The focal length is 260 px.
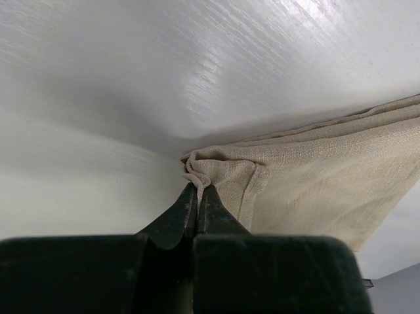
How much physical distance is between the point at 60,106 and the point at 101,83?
22 mm

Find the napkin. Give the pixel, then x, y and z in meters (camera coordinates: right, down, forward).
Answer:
[308,177], at (0.069, 0.012, 0.183)

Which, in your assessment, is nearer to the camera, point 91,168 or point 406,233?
point 91,168

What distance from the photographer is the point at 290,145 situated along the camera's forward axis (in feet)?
0.49

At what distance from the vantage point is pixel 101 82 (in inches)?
4.22

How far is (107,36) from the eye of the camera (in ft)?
0.31

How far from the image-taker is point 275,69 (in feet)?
0.39

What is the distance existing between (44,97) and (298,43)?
111 millimetres

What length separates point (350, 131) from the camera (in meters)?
0.15

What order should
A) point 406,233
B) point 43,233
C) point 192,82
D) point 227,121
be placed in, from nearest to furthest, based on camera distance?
point 192,82 → point 227,121 → point 43,233 → point 406,233

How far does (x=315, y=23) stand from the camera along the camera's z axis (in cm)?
10.7

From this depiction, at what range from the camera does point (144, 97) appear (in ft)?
0.38

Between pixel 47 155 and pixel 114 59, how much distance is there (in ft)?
0.21

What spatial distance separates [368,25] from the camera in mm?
113

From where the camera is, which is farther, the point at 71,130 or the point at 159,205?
the point at 159,205

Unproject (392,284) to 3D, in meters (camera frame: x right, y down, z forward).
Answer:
(0.468, 0.323, 0.659)

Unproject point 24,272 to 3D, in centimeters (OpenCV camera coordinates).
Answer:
(-2.3, 1.4, 3.1)

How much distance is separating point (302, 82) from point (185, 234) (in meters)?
0.10
